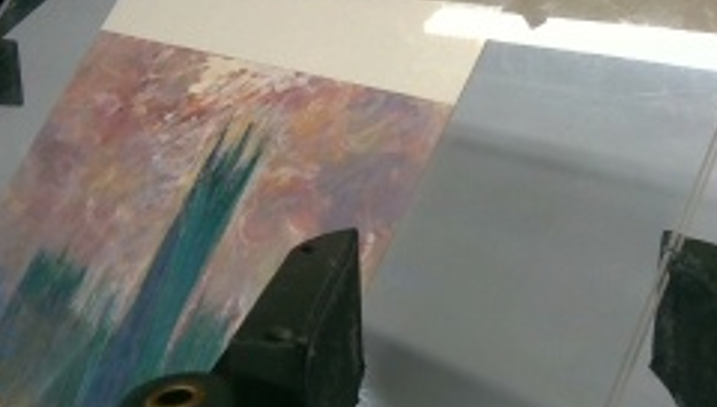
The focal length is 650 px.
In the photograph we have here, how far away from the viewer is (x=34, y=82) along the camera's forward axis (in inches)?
9.81

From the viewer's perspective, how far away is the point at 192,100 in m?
0.22

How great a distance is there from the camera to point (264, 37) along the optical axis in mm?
210

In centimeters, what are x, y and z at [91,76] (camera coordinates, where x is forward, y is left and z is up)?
(23.9, 8.9, 4.3)

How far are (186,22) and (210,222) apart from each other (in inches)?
2.89

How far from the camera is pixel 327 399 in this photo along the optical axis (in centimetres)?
8.1

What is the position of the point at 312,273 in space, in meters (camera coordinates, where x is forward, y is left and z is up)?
(0.092, 0.006, -0.010)

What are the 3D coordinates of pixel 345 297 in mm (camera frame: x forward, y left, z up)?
(92, 2, -13)

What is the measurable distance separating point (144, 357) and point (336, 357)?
0.380 ft

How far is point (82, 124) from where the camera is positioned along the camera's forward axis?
0.764 ft

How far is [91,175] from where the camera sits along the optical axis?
22.3 cm

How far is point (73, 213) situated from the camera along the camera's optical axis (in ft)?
0.72

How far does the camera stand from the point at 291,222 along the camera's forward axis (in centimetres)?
18.3

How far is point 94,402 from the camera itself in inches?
7.33
